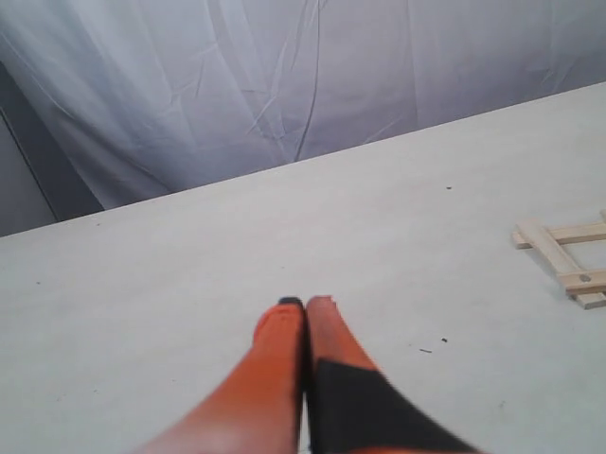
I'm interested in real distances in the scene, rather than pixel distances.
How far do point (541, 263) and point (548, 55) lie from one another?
0.532 metres

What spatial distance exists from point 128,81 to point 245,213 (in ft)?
1.015

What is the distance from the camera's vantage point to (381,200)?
1.813ft

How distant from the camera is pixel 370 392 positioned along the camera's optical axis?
7.5 centimetres

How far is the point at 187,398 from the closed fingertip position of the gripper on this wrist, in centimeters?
26.3

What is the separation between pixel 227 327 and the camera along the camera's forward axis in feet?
1.320

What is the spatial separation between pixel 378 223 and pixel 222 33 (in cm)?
38.5

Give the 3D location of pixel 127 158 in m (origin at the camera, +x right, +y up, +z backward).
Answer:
(-0.307, 0.084, -0.825)

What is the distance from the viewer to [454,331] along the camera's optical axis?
0.352 metres

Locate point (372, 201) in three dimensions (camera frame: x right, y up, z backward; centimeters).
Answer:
(8.5, 0.5, -55.4)

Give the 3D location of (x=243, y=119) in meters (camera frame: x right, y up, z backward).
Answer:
(-0.095, 0.142, -0.765)

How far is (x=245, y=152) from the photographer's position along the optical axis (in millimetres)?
797

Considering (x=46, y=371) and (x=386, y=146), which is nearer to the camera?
(x=46, y=371)

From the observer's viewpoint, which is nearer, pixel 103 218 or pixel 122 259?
pixel 122 259

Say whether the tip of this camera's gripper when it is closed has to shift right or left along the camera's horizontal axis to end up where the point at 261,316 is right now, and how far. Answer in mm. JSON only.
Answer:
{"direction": "left", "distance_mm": 36}

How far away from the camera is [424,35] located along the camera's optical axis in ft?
2.419

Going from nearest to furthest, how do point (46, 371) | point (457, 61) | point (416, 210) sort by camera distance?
point (46, 371)
point (416, 210)
point (457, 61)

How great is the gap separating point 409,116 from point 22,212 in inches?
28.10

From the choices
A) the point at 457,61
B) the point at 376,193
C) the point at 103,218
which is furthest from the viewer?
the point at 457,61

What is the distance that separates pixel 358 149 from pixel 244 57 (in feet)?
0.733

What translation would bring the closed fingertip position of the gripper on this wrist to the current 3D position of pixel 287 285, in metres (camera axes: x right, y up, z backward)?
(-0.015, -0.043, -0.322)

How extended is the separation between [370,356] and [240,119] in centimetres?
51.1

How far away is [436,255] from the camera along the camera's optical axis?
439 millimetres

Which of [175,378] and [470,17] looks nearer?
[175,378]

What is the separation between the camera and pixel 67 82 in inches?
29.32

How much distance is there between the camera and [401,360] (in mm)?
337

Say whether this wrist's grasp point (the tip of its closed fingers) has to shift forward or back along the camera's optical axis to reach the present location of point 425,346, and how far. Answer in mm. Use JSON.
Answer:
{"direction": "forward", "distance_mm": 225}
